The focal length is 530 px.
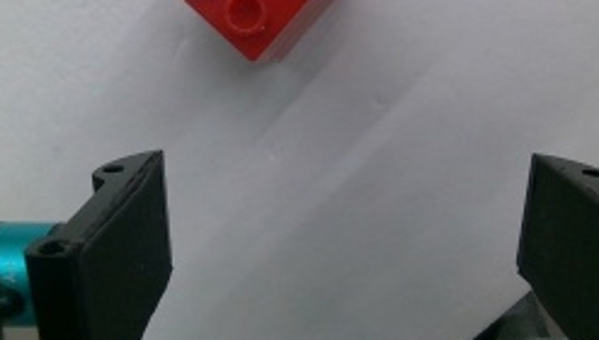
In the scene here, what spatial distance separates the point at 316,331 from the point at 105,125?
91mm

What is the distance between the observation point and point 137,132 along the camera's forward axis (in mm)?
161

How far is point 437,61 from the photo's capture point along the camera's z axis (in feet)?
0.475

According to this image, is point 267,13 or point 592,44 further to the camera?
point 592,44

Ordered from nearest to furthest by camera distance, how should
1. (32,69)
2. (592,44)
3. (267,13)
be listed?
(267,13) → (592,44) → (32,69)

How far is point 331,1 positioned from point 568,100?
6.9 centimetres

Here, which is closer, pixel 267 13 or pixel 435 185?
pixel 267 13

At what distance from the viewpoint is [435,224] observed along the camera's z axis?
0.501 ft

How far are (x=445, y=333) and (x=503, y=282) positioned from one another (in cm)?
2.3

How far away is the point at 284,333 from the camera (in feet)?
0.542

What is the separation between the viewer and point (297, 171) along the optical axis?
0.156 metres

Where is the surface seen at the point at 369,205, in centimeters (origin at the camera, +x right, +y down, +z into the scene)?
(2.1, 1.0, 15.4)

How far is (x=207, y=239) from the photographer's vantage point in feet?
0.537

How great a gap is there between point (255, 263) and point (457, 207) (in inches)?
2.45

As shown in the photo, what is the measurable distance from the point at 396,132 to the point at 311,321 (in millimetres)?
64

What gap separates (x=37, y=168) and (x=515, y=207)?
0.147 m

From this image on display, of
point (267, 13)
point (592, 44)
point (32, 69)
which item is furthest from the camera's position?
point (32, 69)

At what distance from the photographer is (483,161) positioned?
0.484ft

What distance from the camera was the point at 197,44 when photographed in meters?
0.154

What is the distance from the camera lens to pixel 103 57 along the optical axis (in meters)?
0.159

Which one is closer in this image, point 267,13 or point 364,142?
point 267,13

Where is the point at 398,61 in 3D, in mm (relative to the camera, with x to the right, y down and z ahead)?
(28, -30, 146)

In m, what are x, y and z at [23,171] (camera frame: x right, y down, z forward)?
(-0.090, 0.000, 0.169)
